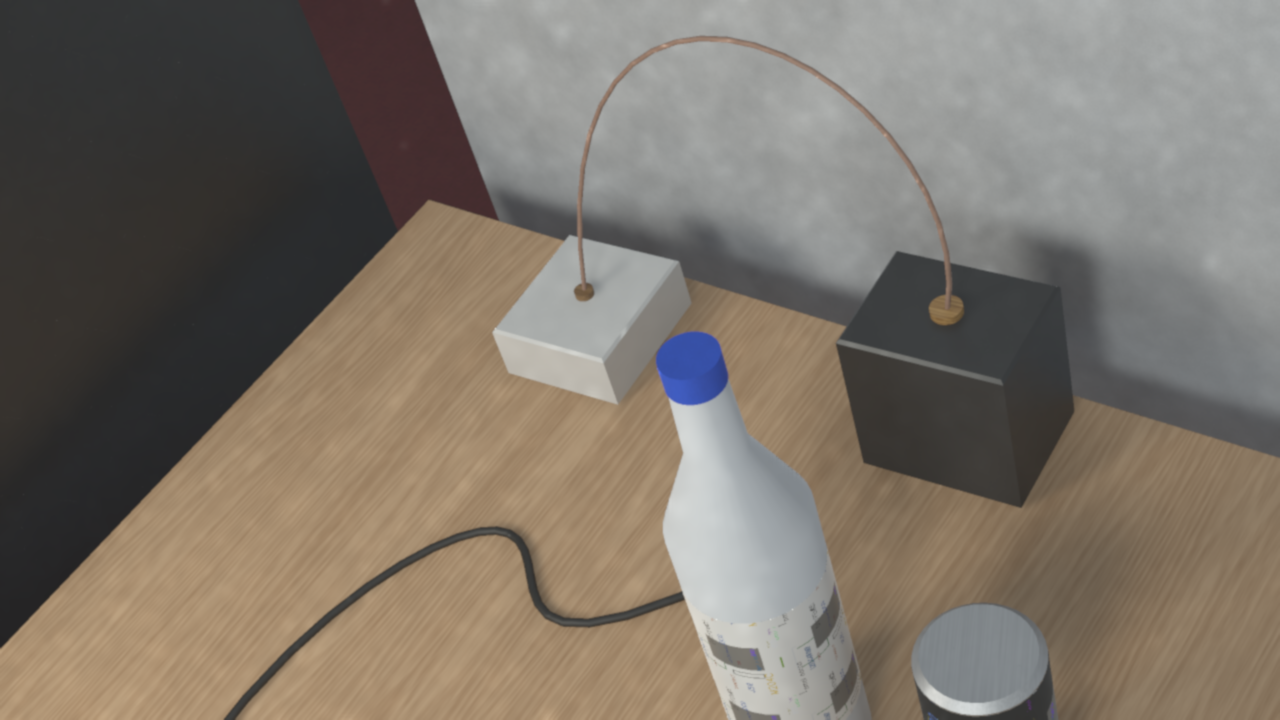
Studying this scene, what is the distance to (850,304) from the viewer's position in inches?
54.57

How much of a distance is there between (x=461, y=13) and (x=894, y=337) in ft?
1.54

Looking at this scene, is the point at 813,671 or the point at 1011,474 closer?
the point at 813,671

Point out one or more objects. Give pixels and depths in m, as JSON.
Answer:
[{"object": "bottle", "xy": [752, 556], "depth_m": 0.918}]

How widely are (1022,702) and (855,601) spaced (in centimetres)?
21.8

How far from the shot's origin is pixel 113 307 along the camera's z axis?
53.32 inches

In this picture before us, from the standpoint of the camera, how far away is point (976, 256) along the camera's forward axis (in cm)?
126.8

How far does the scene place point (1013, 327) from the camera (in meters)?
1.10

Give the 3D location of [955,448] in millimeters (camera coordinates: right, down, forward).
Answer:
(185, 52, 1137)

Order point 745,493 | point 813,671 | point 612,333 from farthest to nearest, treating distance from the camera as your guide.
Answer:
point 612,333 → point 813,671 → point 745,493

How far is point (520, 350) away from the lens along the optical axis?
51.17 inches

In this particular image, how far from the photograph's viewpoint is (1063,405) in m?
1.17

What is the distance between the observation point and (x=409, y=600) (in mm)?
1210

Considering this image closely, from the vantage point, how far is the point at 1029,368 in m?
1.10

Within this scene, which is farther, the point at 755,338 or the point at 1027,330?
the point at 755,338

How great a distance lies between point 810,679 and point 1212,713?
0.22m

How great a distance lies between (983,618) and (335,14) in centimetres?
236.8

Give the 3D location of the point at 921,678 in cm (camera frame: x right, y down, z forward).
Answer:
(13.6, 15.4, 93.8)
